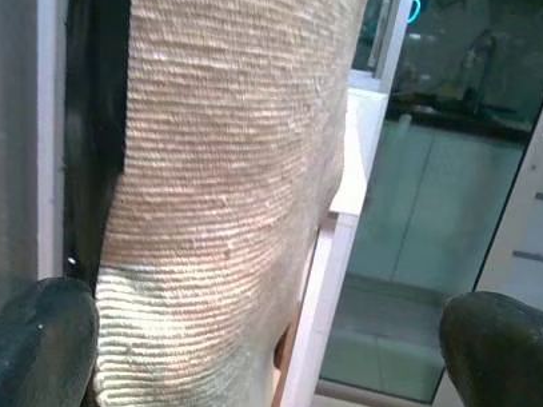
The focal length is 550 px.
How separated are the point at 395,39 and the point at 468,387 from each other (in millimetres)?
1038

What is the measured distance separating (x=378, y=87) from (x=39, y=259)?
3.326ft

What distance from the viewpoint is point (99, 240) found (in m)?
0.11

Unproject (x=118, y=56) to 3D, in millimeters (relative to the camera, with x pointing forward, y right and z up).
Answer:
(96, -27, 26)

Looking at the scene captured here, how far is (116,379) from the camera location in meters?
0.11

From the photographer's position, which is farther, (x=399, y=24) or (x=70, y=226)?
(x=399, y=24)

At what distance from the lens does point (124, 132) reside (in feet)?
0.33

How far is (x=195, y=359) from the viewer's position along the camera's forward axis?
0.13 metres

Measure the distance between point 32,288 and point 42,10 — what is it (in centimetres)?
4.7

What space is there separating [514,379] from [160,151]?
0.07 metres

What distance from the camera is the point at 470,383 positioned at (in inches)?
3.64

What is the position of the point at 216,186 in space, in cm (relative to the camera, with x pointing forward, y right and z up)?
(11.8, -1.2, 0.3)

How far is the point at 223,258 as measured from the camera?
5.03 inches

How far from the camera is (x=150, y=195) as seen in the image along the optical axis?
11.0cm

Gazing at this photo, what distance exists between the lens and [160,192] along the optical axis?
0.363 feet

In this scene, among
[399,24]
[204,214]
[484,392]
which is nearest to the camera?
[484,392]

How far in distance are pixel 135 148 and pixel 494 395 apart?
0.08 metres

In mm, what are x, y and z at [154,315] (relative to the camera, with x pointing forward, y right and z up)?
(118, -26, -25)

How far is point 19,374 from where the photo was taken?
0.208ft

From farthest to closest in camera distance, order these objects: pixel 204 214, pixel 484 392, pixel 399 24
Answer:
1. pixel 399 24
2. pixel 204 214
3. pixel 484 392

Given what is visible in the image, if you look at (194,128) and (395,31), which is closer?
(194,128)

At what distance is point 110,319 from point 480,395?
0.07m

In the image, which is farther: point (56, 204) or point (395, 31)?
point (395, 31)
